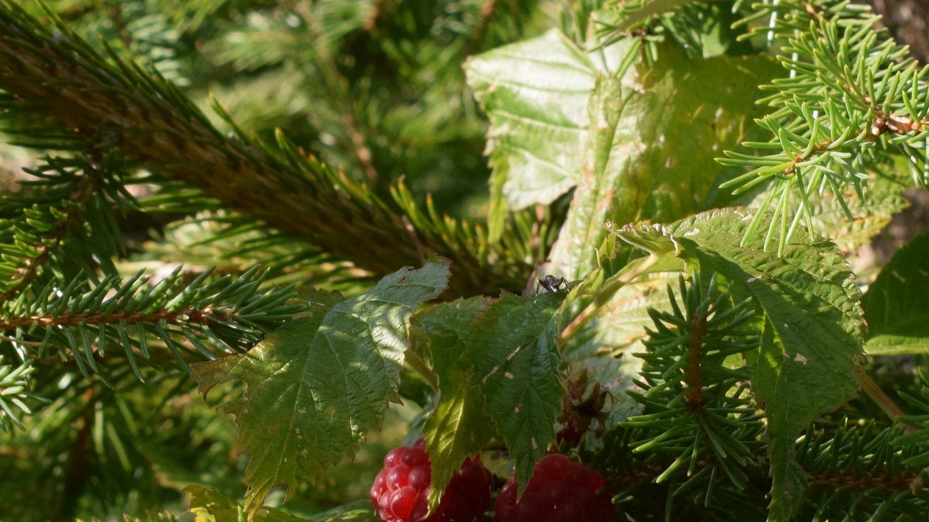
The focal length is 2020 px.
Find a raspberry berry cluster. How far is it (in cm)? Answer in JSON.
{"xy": [519, 510], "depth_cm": 28.6}
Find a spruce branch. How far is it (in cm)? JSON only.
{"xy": [144, 120], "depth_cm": 34.8}
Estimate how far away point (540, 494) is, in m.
0.285
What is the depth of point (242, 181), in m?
0.357
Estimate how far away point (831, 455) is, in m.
0.300
